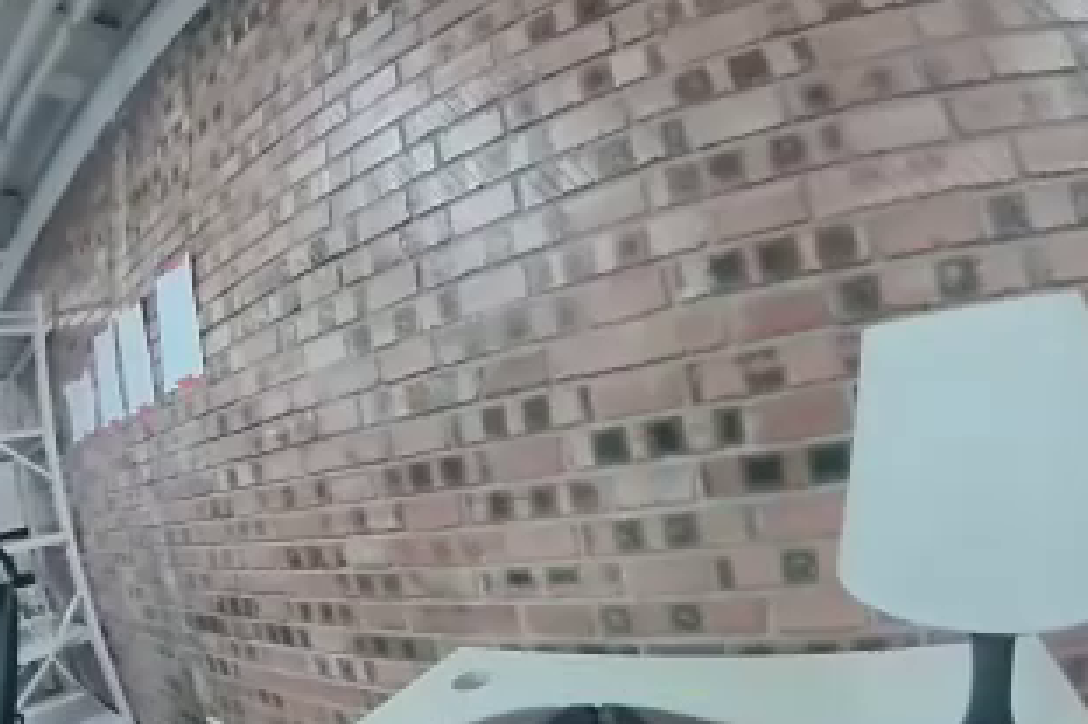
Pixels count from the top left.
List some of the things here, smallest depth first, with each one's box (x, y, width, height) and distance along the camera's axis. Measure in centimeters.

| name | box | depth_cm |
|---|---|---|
| white paper sheet | [157, 259, 49, 133] | 101.5 |
| white paper sheet | [115, 301, 42, 112] | 112.5 |

